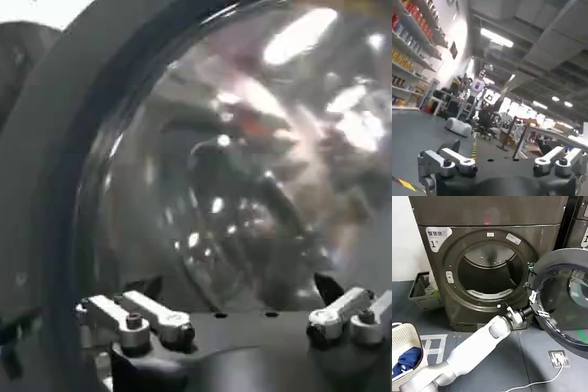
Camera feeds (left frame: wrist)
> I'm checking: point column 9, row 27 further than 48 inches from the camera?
Nope.
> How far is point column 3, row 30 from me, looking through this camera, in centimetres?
Estimated at 50.7 centimetres.
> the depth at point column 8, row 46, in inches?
Its depth is about 19.6 inches.
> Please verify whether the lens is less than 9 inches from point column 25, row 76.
Nope.
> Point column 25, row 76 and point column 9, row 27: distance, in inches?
Around 3.5 inches, point to point.
